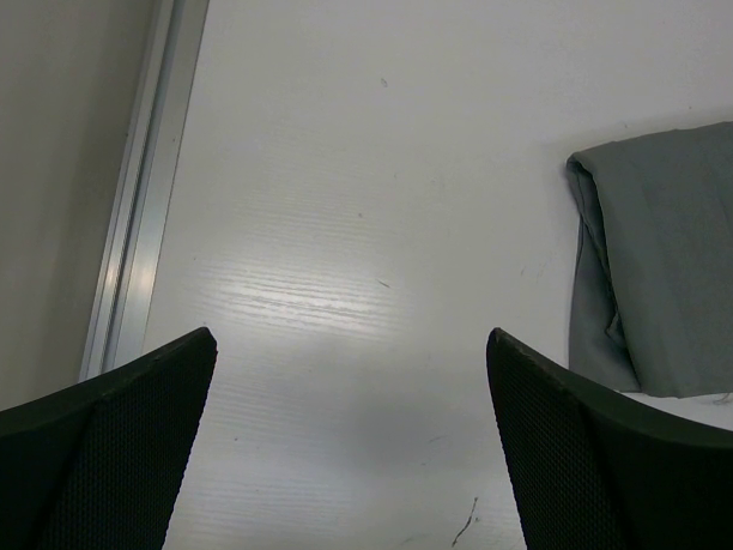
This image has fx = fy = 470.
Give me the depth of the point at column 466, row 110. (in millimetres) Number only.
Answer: 398
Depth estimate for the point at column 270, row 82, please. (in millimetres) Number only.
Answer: 387
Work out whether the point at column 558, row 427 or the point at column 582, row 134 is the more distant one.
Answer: point at column 582, row 134
